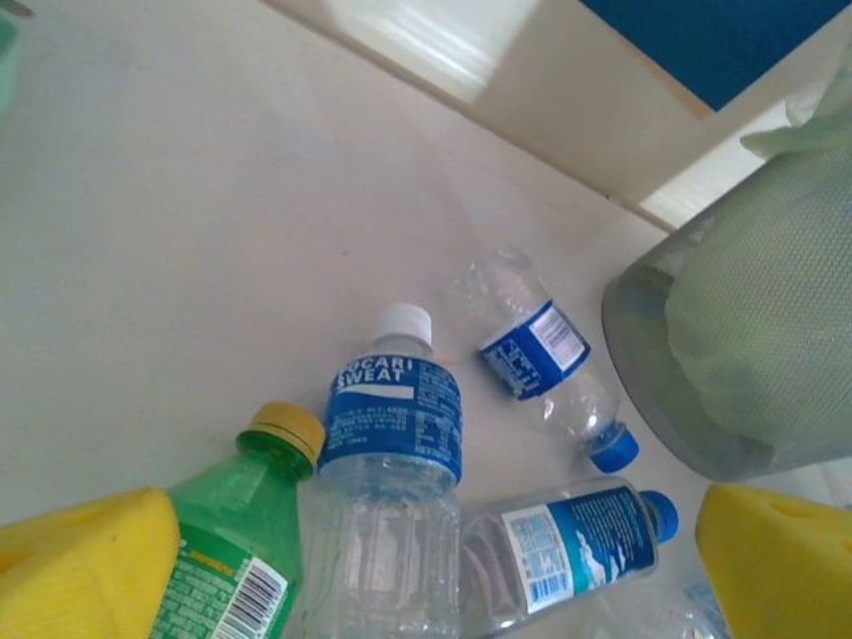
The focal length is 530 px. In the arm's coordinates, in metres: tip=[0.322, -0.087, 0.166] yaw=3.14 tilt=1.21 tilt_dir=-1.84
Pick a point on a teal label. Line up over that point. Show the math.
Teal label: at (222, 593)
Where the gripper would land: (261, 598)
Error right in the image ≈ -0.012 m
Error up in the image ≈ 0.000 m
Image right, in the arm's axes = (cos(yaw), sin(yaw)) = (cos(3.14), sin(3.14)) = (-1.000, 0.002)
Image up, in the arm's axes = (-sin(yaw), cos(yaw)) = (-0.002, -1.000)
Move = error right × image right + error up × image up = -0.012 × (-1.000, 0.002) + 0.000 × (-0.002, -1.000) = (0.012, 0.000) m
Target = tip + move = (0.322, -0.087) + (0.012, 0.000) = (0.334, -0.087) m
Length of the move = √(0.012² + 0.000²) = 0.012 m
Lined up before moving (within 0.02 m)? 0.012 < 0.02, so yes
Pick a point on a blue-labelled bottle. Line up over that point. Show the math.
Blue-labelled bottle: at (525, 336)
Where the gripper would land: (261, 598)
Error right in the image ≈ 0.131 m
Error up in the image ≈ 0.152 m
Image right, in the arm's axes = (cos(yaw), sin(yaw)) = (cos(3.14), sin(3.14)) = (-1.000, 0.002)
Image up, in the arm's axes = (-sin(yaw), cos(yaw)) = (-0.002, -1.000)
Move = error right × image right + error up × image up = 0.131 × (-1.000, 0.002) + 0.152 × (-0.002, -1.000) = (-0.131, -0.152) m
Target = tip + move = (0.322, -0.087) + (-0.131, -0.152) = (0.191, -0.239) m
Length of the move = √((-0.131)² + (-0.152)²) = 0.201 m
Lined up before moving (within 0.02 m)? 0.201 ≥ 0.02, so no
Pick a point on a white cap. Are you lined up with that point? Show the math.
White cap: at (401, 318)
Where the gripper would land: (261, 598)
Error right in the image ≈ 0.050 m
Error up in the image ≈ 0.132 m
Image right, in the arm's axes = (cos(yaw), sin(yaw)) = (cos(3.14), sin(3.14)) = (-1.000, 0.002)
Image up, in the arm's axes = (-sin(yaw), cos(yaw)) = (-0.002, -1.000)
Move = error right × image right + error up × image up = 0.050 × (-1.000, 0.002) + 0.132 × (-0.002, -1.000) = (-0.050, -0.132) m
Target = tip + move = (0.322, -0.087) + (-0.050, -0.132) = (0.272, -0.219) m
Length of the move = √((-0.050)² + (-0.132)²) = 0.141 m
Lined up (within 0.02 m)? 0.141 ≥ 0.02, so no
